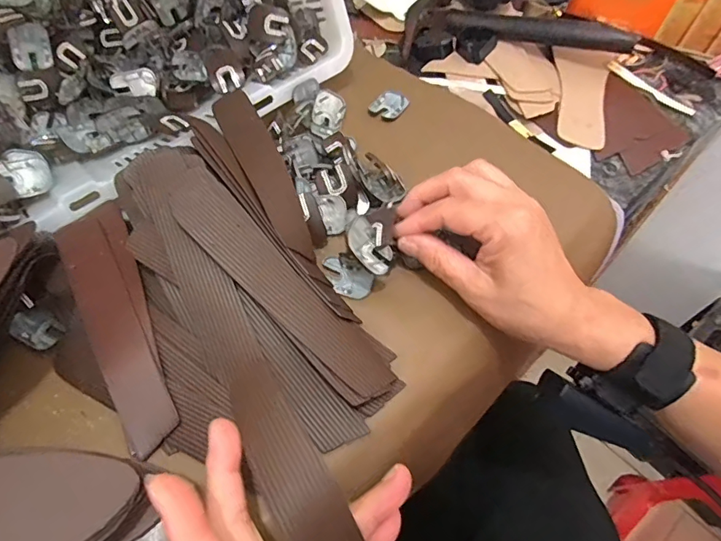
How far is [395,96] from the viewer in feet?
1.483

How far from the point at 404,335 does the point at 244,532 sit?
6.24 inches

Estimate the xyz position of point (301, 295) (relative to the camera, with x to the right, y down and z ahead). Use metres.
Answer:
(-0.039, 0.016, 0.302)

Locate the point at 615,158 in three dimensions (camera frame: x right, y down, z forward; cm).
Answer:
(23.3, -10.3, 45.3)

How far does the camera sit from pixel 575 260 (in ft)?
1.367

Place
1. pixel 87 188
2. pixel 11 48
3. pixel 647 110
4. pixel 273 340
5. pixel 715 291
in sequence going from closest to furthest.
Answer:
1. pixel 273 340
2. pixel 87 188
3. pixel 11 48
4. pixel 647 110
5. pixel 715 291

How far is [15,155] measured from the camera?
13.87 inches

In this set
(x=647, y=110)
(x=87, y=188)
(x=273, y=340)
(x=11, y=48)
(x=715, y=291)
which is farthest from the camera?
(x=715, y=291)

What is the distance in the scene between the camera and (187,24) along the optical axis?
43.3 cm

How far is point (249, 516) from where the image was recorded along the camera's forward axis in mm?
221

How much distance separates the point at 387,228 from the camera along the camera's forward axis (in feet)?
1.066

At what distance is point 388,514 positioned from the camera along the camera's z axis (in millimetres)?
229

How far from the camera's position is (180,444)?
0.897ft

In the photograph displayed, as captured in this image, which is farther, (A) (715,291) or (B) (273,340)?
(A) (715,291)

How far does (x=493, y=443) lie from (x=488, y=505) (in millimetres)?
69

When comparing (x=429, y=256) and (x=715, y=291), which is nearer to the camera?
(x=429, y=256)

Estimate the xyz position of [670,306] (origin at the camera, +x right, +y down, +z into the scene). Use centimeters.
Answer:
(60.4, 7.2, 96.8)

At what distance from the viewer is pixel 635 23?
54.2 centimetres

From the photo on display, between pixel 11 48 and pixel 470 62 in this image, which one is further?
pixel 470 62

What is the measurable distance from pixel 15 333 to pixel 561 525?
54.7 centimetres

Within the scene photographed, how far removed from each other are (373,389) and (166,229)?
16.5cm

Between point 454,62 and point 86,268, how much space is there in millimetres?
414

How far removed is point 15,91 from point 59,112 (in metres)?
0.045
